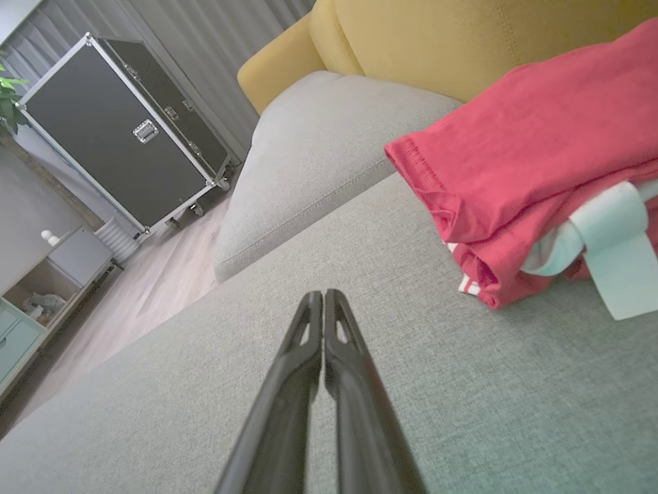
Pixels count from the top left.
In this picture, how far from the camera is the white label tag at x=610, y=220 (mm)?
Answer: 136 mm
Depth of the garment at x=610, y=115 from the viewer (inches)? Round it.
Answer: 6 in
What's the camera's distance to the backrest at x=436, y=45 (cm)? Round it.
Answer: 59 cm
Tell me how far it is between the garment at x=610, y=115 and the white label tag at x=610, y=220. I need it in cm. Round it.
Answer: 6 cm
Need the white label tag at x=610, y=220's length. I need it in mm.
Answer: 55 mm
